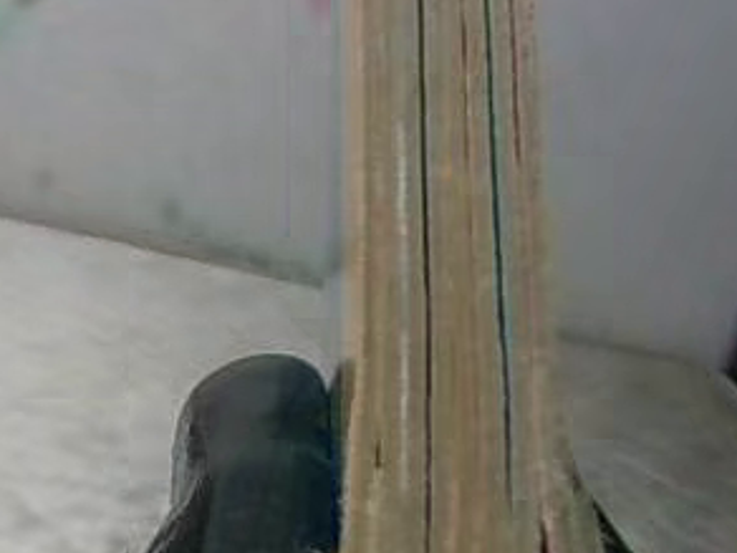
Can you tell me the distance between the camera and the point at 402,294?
67 mm

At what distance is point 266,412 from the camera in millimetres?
82

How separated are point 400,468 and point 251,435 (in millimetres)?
19

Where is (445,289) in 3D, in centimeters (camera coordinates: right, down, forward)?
(0.5, 0.1, 6.7)

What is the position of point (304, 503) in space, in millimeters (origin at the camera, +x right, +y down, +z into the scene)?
(-4, 16, 69)

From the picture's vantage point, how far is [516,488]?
0.205 feet

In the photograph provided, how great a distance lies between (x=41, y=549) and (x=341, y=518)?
73.0cm

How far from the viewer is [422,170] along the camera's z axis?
71 millimetres

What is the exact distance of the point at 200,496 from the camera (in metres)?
0.073

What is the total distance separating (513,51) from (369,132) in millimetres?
14

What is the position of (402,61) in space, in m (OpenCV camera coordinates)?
(0.002, -0.015, 0.076)

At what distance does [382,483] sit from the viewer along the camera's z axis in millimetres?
62

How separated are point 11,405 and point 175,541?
0.911m

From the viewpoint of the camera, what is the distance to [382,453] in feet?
0.205

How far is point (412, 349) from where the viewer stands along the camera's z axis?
0.213 ft

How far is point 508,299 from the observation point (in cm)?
6.8
